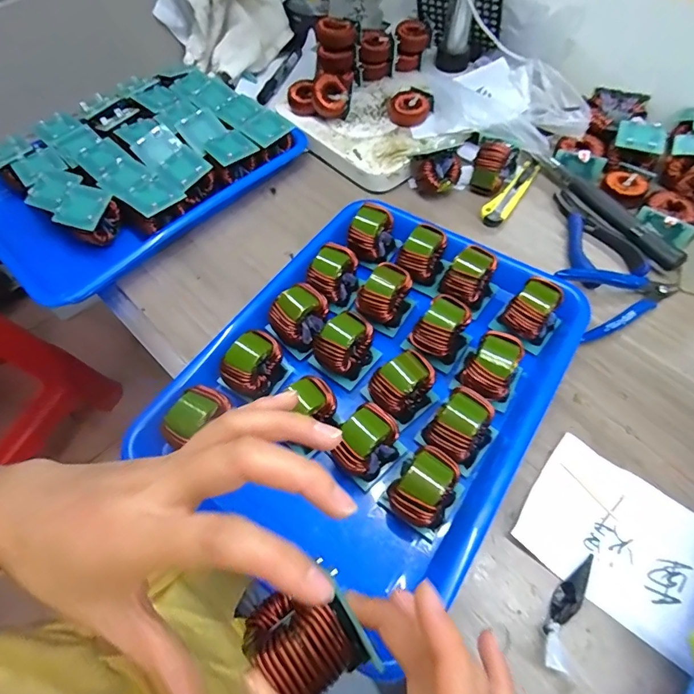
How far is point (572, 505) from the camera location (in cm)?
30.7

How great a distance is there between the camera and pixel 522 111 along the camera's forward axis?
0.487 m

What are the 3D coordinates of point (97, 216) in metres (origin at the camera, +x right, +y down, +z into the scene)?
(-0.246, -0.129, 0.423)

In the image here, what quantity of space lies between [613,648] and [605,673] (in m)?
0.014

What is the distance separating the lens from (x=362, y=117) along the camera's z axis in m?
0.524

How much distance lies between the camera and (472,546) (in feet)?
0.882

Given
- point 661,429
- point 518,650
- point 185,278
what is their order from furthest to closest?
point 185,278 → point 661,429 → point 518,650

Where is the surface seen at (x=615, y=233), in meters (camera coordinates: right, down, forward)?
(0.271, -0.115, 0.432)

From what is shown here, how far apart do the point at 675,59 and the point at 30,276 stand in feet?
2.330

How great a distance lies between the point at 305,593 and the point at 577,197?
0.481 m

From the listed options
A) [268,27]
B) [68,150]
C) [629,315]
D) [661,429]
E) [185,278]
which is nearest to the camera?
[661,429]

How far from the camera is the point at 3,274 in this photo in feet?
4.245

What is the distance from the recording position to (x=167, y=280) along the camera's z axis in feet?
1.410

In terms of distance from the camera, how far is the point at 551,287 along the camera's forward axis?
347mm

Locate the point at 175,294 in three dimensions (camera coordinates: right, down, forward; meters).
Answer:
(-0.169, -0.052, 0.423)

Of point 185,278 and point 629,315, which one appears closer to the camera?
point 629,315

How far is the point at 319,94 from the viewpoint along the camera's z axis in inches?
19.19

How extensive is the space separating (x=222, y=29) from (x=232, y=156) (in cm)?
28.7

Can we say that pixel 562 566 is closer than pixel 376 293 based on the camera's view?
Yes

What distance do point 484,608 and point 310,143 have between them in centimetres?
48.8

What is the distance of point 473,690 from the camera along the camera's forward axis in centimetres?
13.5

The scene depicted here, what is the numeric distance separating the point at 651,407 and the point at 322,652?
319 mm

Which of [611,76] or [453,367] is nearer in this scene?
[453,367]
